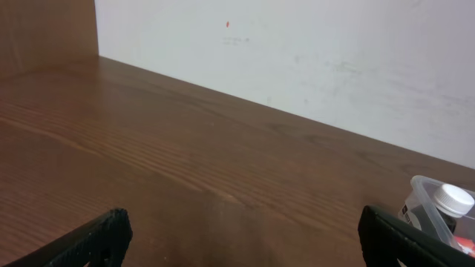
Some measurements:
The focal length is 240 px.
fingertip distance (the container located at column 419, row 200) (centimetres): 27.3
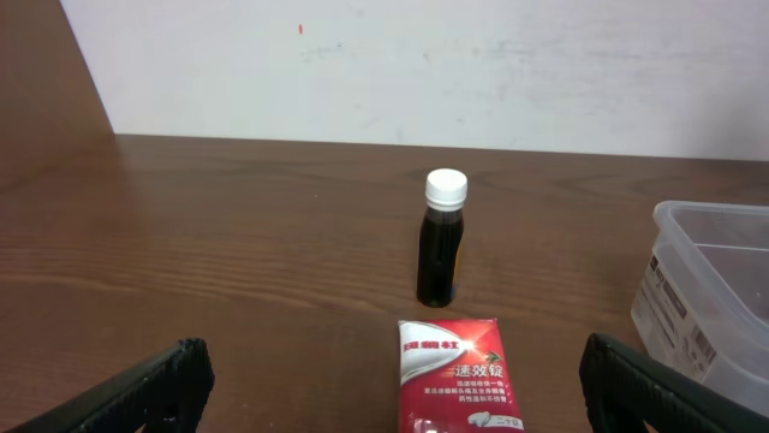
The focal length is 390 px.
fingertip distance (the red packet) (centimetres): 15.2
